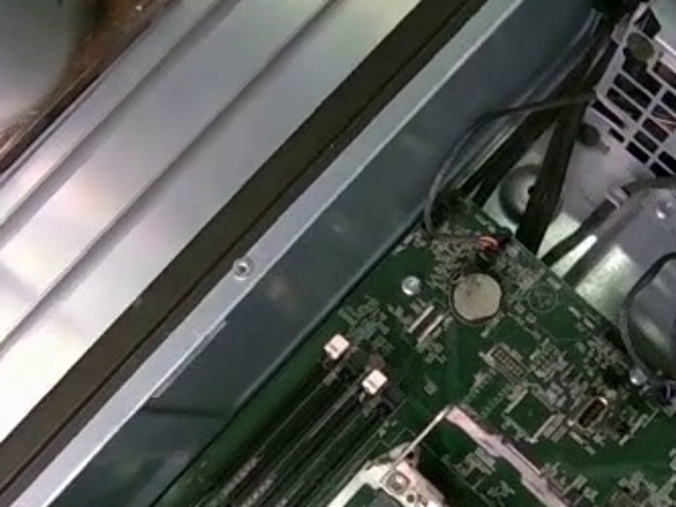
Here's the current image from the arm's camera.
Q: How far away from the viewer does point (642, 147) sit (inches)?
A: 13.0 inches.
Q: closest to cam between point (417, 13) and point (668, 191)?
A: Point (417, 13).
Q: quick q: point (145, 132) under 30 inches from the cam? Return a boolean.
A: True
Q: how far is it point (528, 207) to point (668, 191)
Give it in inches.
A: 2.4 inches.
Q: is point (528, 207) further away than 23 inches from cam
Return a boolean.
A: False
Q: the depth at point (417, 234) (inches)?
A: 13.4 inches.
